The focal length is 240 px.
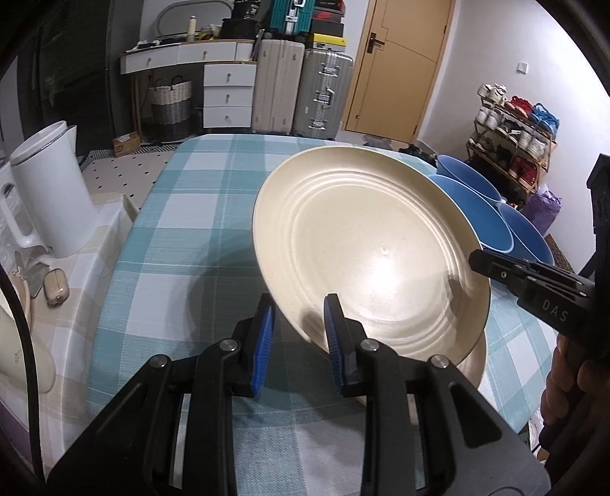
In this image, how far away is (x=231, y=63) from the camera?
4.500 ft

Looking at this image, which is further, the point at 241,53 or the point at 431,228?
the point at 241,53

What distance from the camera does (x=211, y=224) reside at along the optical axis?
1.066ft

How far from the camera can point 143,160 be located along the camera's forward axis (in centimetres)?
148.1

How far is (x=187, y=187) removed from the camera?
38.3 centimetres

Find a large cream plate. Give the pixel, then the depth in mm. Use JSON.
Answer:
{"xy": [374, 260], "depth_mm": 175}

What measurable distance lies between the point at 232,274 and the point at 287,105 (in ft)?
5.884

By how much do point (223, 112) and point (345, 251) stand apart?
6.133 feet

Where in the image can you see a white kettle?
(45, 191)

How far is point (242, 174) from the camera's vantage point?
0.437 meters

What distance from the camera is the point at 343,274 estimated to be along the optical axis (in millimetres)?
164

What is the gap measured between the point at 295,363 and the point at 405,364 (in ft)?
0.536

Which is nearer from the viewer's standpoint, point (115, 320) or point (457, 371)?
point (457, 371)

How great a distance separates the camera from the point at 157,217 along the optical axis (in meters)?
0.315

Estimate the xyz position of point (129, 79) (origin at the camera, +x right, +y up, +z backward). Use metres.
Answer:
(-1.458, 1.371, -1.266)

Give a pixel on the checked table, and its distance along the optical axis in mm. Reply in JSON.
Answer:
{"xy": [190, 229], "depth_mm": 311}

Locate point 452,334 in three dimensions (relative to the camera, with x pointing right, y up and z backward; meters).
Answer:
(0.117, -0.073, -0.138)

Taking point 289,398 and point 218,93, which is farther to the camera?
point 218,93

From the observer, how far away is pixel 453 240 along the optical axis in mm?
189

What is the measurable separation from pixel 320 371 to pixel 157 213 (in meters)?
0.320
